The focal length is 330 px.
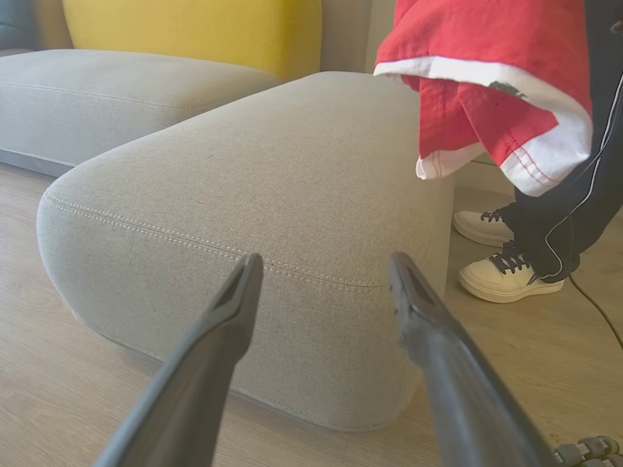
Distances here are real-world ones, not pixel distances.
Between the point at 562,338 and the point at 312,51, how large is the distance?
118.6 cm

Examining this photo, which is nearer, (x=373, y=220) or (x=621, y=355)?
(x=373, y=220)

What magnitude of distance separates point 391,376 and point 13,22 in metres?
1.933

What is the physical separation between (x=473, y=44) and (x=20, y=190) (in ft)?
4.564

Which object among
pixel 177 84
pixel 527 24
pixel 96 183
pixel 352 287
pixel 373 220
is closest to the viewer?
pixel 527 24

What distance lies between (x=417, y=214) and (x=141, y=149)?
422 millimetres

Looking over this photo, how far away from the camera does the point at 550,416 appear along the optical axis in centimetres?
56.4

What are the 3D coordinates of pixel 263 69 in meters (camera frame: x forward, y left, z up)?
(1.133, 0.167, 0.575)

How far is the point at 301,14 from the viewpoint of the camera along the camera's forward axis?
3.510ft

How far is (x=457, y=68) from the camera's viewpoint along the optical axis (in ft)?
0.567

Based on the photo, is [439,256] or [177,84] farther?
[177,84]

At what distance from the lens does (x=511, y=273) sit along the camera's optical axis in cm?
76.9

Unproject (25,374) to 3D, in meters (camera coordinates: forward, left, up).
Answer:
(0.586, 0.499, -0.248)

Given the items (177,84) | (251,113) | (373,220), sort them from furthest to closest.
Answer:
(177,84) > (251,113) > (373,220)

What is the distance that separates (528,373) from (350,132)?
1.970 feet

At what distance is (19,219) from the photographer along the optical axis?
37.88 inches

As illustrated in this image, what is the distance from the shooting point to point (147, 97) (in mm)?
815

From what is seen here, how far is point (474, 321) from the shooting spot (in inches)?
29.23

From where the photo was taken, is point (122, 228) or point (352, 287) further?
point (122, 228)

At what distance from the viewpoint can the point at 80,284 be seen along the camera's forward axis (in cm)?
46.9

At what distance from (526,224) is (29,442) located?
3.419 ft

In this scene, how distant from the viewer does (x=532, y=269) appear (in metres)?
0.764

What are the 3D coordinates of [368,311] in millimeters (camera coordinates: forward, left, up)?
(331, -58, -79)
